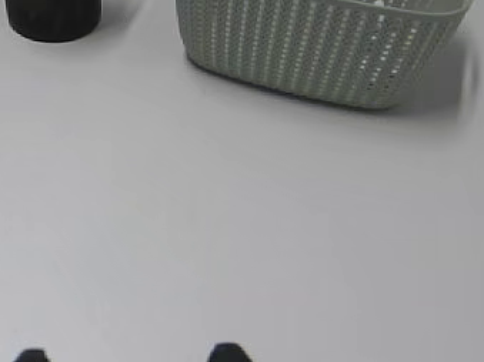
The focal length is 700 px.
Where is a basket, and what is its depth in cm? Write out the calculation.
Pixel: (330, 13)
Edges: (179, 26), (457, 26)
Apparent size = 457 - 179 = 278 px
True size ≈ 18.3 cm
Depth = focal length * true size / apparent size = 700 * 18.3 / 278 = 46.1 cm
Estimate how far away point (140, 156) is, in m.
0.469
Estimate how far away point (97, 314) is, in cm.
38.9
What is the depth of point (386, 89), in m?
0.481
